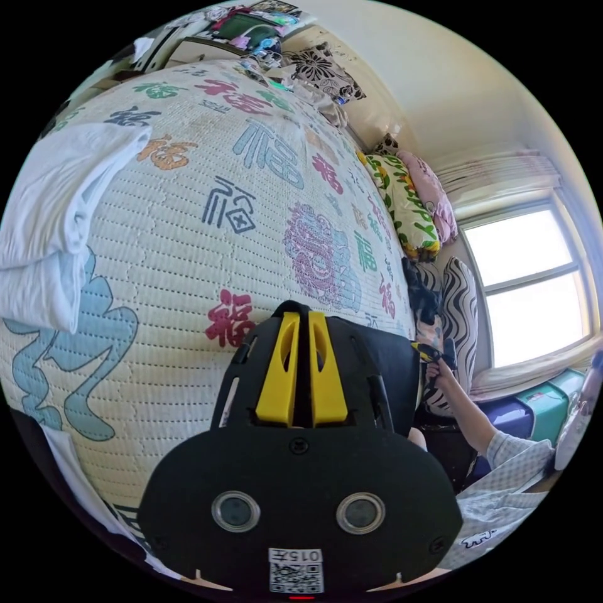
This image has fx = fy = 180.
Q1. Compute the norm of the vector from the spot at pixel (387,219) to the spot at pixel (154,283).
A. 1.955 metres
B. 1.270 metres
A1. B

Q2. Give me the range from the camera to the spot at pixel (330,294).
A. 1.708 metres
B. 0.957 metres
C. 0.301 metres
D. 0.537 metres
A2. C

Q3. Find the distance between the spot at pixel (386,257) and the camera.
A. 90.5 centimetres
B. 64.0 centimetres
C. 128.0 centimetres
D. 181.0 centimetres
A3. B

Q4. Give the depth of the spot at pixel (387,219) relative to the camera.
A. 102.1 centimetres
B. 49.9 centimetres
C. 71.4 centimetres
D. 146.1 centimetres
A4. A

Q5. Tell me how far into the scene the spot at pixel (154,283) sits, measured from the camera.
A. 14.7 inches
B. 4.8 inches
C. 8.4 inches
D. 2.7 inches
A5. B

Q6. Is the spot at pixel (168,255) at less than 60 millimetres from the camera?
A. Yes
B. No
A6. B

